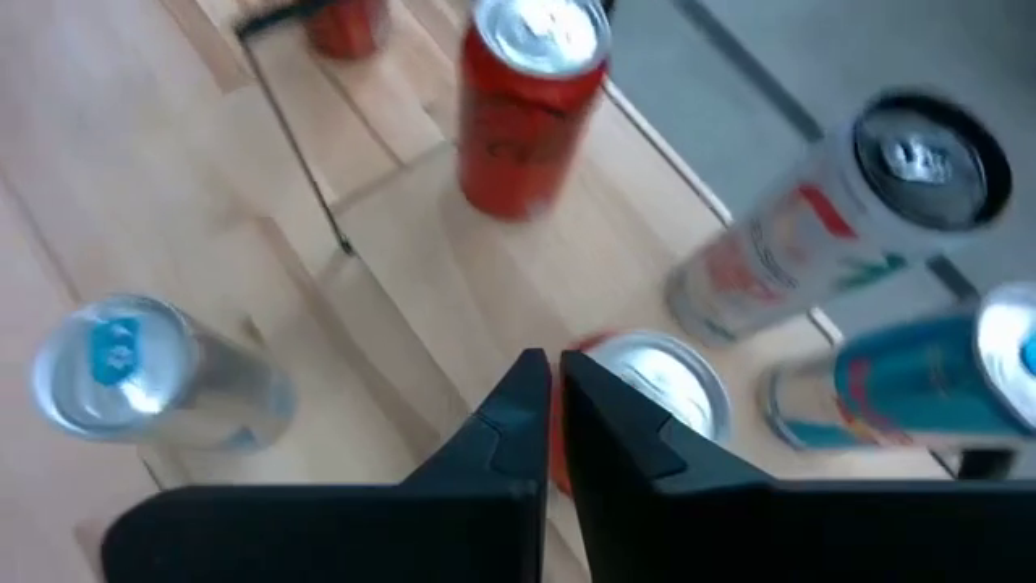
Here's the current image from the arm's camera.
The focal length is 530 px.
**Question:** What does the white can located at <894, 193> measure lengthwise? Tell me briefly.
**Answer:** It comes to about 15.0 cm.

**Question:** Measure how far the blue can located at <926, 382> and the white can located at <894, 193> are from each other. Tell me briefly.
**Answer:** Roughly 7.7 cm in a straight line.

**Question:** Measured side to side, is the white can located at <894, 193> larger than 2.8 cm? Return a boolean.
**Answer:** True

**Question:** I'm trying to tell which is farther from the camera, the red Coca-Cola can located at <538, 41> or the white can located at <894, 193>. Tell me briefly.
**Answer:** The red Coca-Cola can is further.

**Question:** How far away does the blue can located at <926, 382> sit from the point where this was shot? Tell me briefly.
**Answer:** 19.0 cm from the camera.

